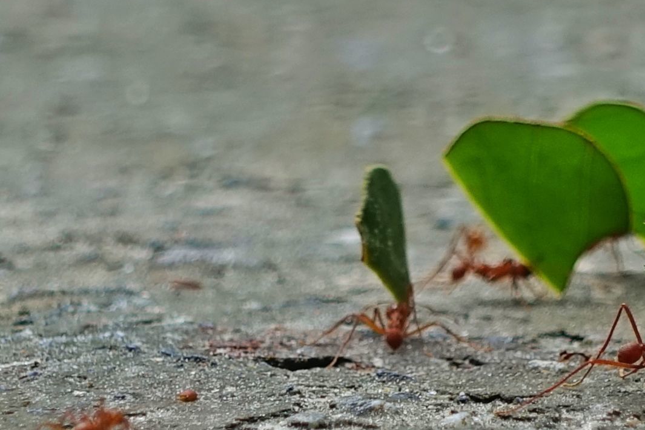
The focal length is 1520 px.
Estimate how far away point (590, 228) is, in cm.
9.9
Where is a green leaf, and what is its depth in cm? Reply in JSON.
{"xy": [540, 191], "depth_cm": 9.7}
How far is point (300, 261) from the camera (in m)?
0.115
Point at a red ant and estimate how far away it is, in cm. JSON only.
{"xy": [642, 361], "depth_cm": 8.4}
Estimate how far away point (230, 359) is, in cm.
9.1
